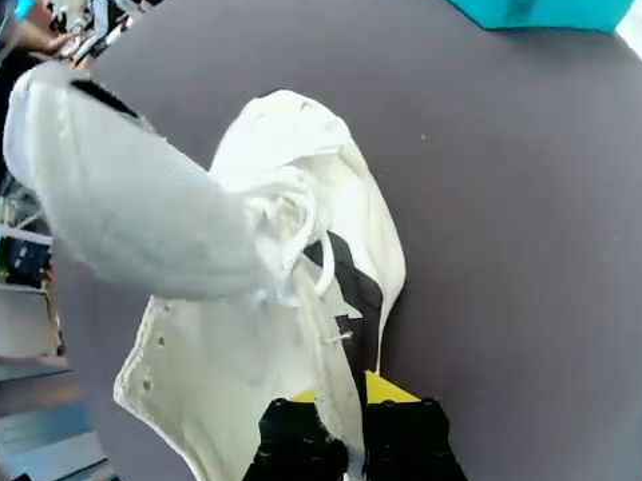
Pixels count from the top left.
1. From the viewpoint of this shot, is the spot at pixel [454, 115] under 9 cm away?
No
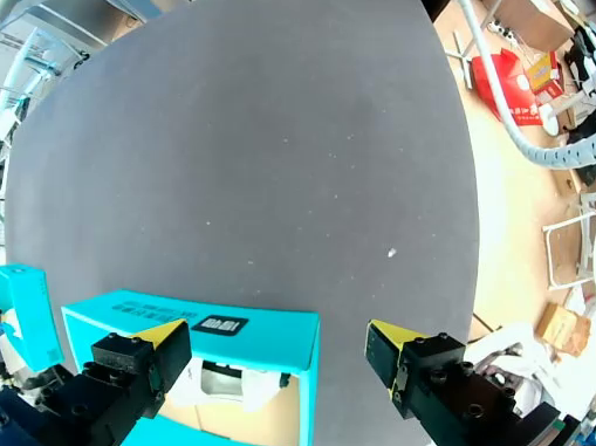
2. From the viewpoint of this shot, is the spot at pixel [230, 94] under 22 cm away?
No
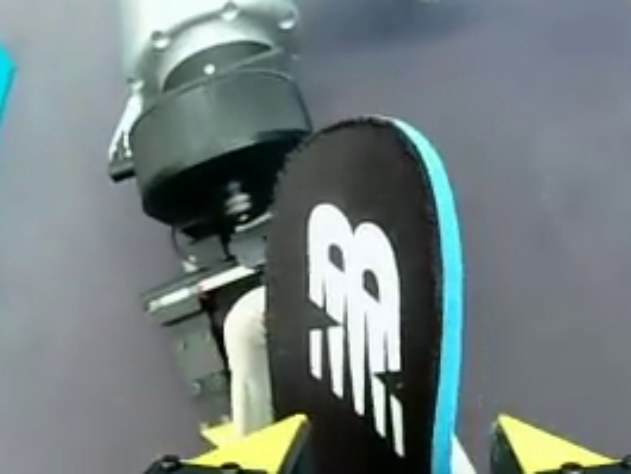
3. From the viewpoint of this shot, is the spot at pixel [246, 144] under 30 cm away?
Yes
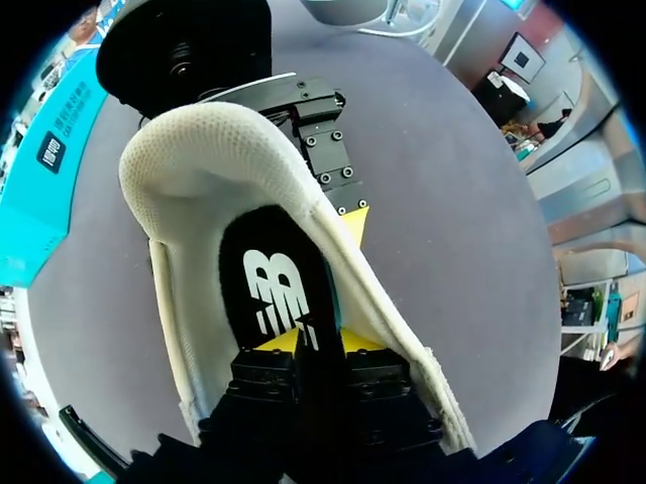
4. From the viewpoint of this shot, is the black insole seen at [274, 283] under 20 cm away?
Yes
